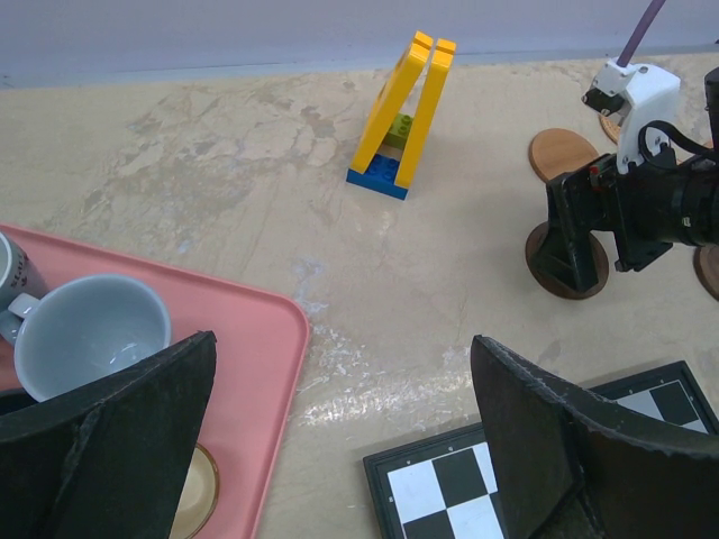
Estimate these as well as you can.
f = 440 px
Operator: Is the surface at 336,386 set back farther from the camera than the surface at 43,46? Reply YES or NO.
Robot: NO
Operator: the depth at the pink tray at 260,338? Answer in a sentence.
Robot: The pink tray at 260,338 sits 37.3 centimeters from the camera.
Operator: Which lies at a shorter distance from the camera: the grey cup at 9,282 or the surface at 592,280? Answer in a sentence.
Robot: Between the grey cup at 9,282 and the surface at 592,280, the one closer to the camera is the grey cup at 9,282.
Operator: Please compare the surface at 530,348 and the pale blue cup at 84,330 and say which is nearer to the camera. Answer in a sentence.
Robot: Depth-wise, of the surface at 530,348 and the pale blue cup at 84,330, the nearer is the pale blue cup at 84,330.
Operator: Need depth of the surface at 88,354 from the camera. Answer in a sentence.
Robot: The picture puts the surface at 88,354 at a depth of 30.5 centimeters.
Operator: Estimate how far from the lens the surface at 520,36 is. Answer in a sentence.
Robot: From the lens, the surface at 520,36 is about 58.4 centimeters away.
